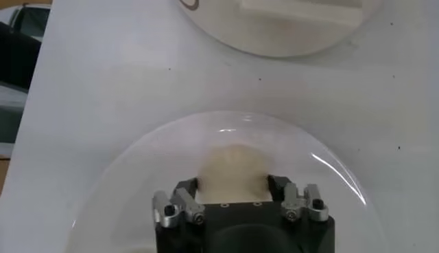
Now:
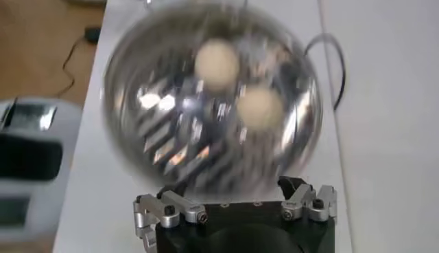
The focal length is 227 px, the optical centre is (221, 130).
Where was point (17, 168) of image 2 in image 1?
[24, 74]
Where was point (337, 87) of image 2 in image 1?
out of view
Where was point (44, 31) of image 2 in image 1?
out of view
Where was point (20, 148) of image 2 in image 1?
[25, 49]
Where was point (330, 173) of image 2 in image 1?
out of view
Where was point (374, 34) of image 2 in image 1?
out of view
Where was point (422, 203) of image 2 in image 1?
out of view
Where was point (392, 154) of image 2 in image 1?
out of view
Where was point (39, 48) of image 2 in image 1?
out of view
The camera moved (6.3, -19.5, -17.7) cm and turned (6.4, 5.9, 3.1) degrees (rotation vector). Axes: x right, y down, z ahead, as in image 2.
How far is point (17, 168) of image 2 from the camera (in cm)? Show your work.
Match in image 1: (24, 74)
Lens distortion: small
Corrected for the turn = (24, 74) rotated by (-6.4, -5.9, -3.1) degrees = (-19, 108)
Parallax in y = 108 − 168 = -60 px
Pixels from centre = 108 − 130 = -22 px
Depth = (focal length × move down − pixels from centre × move ahead) / parallax = (227 × (-19.5) − (-22) × (-17.7)) / (-60) = (-4426.5 − 389.4) / (-60) = -4815.9 / (-60) = 80.3 cm
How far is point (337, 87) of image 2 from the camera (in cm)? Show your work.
Match in image 1: out of view, so can't triangulate
Depth by eye ≈ 59.4 cm
